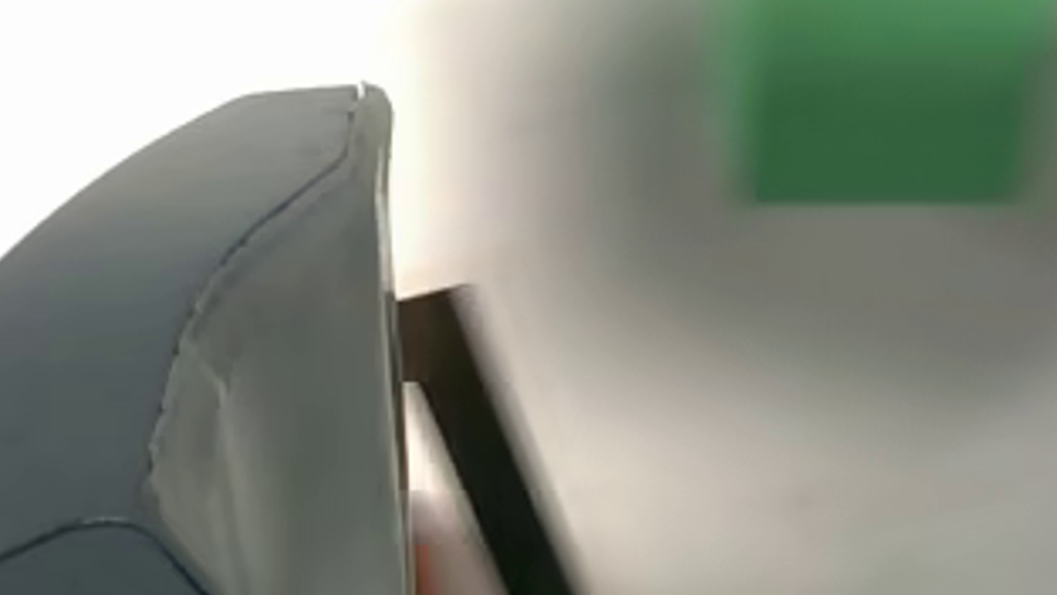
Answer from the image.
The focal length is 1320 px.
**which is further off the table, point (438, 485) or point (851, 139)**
Point (851, 139) is higher.

